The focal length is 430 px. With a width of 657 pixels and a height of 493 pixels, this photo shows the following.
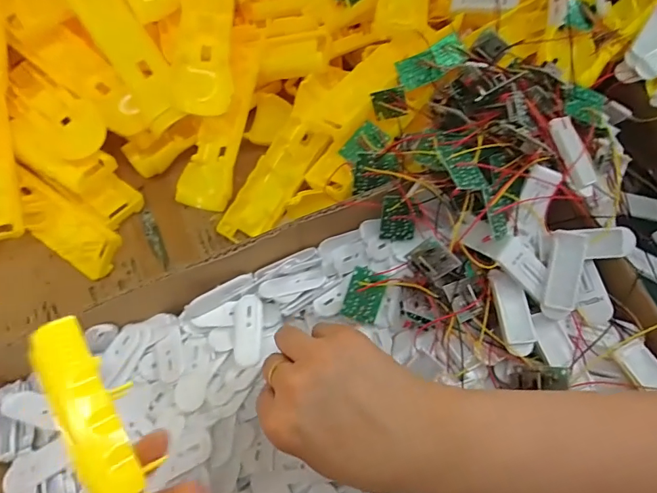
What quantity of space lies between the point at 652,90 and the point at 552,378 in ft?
0.914

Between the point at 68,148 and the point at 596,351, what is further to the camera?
the point at 68,148

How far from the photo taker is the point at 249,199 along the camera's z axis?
0.379 m

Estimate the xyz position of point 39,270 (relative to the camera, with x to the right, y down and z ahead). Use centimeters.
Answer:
(-25.0, 2.1, 37.4)

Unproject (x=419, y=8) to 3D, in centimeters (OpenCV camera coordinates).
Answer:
(7.8, -20.5, 37.2)

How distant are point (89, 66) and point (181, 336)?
26.7 centimetres

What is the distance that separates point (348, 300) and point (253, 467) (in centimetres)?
12.6

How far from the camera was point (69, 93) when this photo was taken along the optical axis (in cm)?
38.5

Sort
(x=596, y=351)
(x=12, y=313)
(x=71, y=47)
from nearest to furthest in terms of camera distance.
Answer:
(x=596, y=351) < (x=12, y=313) < (x=71, y=47)

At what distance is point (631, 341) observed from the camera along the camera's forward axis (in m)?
0.287

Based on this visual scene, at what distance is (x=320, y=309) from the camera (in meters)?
0.306

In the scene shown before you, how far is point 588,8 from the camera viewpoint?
0.367 metres

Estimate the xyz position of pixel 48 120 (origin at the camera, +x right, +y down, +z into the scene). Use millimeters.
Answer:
(-245, -110, 379)

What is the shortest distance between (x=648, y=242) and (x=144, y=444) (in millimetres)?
444

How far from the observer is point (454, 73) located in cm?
34.9

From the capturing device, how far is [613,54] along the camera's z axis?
1.210 feet

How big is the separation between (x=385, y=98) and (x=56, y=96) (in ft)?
0.950

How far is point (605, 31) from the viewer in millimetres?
375

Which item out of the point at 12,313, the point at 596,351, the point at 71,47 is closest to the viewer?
the point at 596,351

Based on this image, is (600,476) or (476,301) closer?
(600,476)

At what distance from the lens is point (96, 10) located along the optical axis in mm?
359

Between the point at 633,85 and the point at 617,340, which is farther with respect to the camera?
the point at 633,85

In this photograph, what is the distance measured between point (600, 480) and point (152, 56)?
1.386 ft
